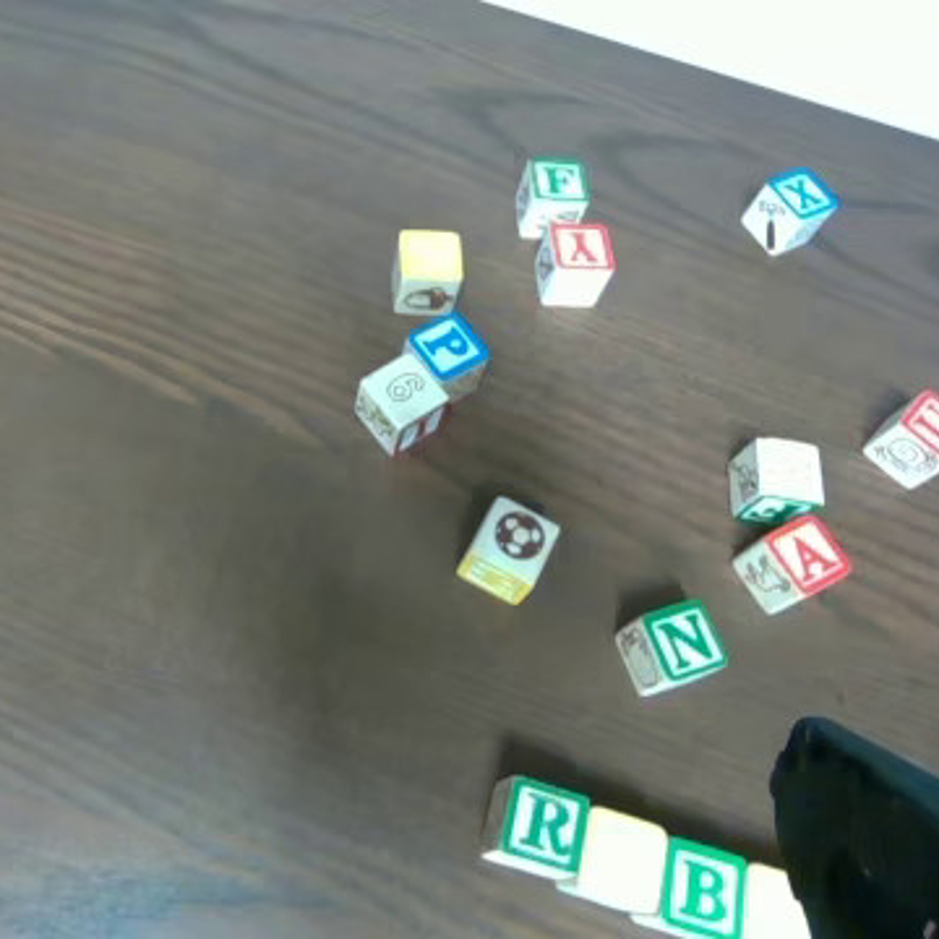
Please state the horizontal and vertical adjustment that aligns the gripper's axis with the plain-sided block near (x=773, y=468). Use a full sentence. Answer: The alignment correction needed for the plain-sided block near (x=773, y=468) in the gripper's frame is 0.191 m to the right and 0.095 m down.
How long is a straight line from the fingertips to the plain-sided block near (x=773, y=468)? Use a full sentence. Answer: The gap from the gripper tips to the plain-sided block near (x=773, y=468) is around 0.347 m.
